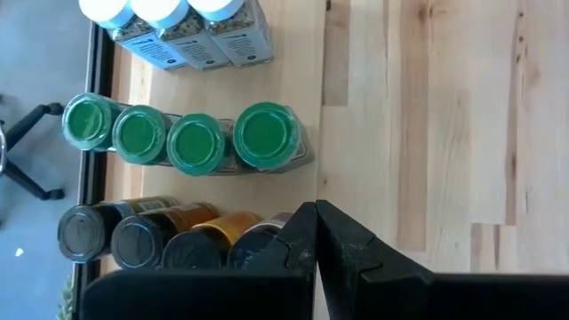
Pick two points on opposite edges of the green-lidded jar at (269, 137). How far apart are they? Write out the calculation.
True span ≈ 4.8 cm
Opposite edges: (237, 151), (302, 125)
Apparent span = √((302 - 237)² + (151 - 125)²) = 70 px
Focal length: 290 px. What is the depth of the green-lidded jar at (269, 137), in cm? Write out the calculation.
Depth = focal length × true span / apparent span = 290 × 4.8 / 70 = 19.9 cm
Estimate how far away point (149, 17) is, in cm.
21.6
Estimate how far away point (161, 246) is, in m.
0.204
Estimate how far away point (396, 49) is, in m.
0.326
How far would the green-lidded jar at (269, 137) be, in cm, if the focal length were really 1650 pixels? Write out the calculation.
Depth = focal length × true span / apparent span = 1650 × 4.8 / 70 = 113.1 cm
